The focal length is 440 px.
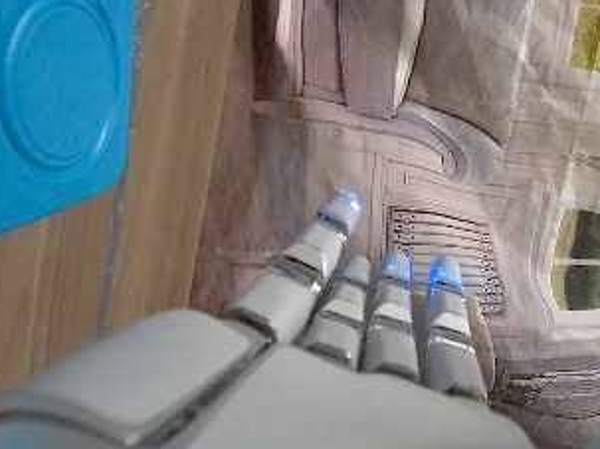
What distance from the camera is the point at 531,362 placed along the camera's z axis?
23.39 inches

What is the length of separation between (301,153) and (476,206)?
0.263 m

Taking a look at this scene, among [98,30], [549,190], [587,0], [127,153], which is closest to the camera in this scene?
[98,30]

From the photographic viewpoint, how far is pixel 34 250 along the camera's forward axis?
0.997 ft

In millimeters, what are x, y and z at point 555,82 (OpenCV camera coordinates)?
(350, -188, 563)

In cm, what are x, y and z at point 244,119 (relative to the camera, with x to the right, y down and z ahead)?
(-5.9, -11.9, 61.4)

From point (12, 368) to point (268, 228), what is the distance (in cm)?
33.7

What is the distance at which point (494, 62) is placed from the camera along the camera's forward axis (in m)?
0.587

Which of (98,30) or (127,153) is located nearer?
(98,30)

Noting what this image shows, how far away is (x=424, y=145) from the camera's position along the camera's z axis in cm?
61.8

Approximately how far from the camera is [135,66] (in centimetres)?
37.6

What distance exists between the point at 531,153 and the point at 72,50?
0.579 metres

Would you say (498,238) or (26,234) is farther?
(498,238)

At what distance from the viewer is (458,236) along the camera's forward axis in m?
0.597

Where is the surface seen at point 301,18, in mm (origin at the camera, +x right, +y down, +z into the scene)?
(11, -237, 608)

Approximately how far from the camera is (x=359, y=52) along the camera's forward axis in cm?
62.4

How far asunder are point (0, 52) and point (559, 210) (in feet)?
2.128

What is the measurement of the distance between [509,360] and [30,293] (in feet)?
1.828

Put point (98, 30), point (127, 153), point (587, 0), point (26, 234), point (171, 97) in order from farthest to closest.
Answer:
point (587, 0), point (171, 97), point (127, 153), point (26, 234), point (98, 30)

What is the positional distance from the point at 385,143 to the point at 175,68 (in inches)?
10.17

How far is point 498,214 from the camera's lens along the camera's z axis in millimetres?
634

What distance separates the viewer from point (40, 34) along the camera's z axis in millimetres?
187

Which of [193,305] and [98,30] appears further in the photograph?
[193,305]
